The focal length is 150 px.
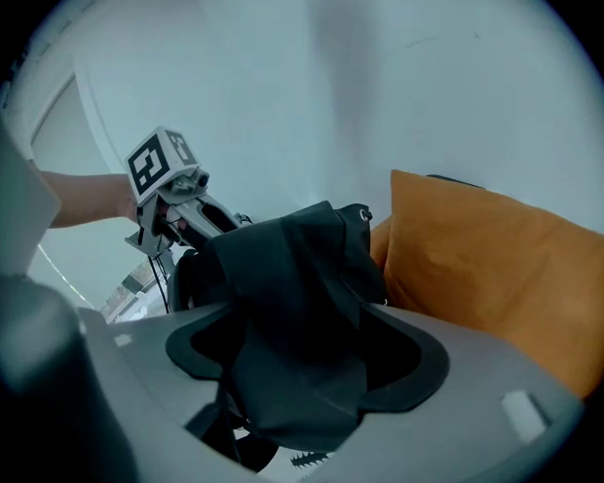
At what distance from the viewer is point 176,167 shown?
0.426 feet

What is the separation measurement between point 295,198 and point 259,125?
1.756 feet

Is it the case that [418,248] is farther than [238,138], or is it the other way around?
[238,138]

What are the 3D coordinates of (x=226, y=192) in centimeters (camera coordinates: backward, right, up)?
(-90.2, -51.1, 33.0)

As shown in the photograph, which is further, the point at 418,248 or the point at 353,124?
the point at 353,124

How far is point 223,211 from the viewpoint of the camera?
0.21m

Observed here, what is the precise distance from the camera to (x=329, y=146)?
56.6 cm

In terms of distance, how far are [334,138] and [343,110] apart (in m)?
0.12

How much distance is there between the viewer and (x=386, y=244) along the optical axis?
0.32 metres

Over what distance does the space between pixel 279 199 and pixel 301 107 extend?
61.2 centimetres

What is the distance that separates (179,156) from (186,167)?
20 mm

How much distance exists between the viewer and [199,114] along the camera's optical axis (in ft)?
1.97

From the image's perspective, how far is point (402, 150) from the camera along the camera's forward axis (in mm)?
381

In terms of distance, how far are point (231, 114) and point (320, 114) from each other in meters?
0.59

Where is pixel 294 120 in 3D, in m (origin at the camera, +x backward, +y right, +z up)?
(-0.593, -0.037, 0.593)

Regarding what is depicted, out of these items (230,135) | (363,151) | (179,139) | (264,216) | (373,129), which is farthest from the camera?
(264,216)

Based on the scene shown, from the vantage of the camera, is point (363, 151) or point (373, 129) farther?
point (363, 151)

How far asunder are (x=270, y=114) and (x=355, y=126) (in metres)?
0.51

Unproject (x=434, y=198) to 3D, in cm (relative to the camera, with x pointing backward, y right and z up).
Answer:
(-16.7, 19.4, 6.2)

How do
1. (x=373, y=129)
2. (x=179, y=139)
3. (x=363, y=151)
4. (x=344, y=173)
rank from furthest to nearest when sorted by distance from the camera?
1. (x=344, y=173)
2. (x=363, y=151)
3. (x=373, y=129)
4. (x=179, y=139)

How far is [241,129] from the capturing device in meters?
0.73

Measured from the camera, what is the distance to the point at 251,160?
848 millimetres

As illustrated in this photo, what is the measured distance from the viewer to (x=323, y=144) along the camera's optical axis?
573mm
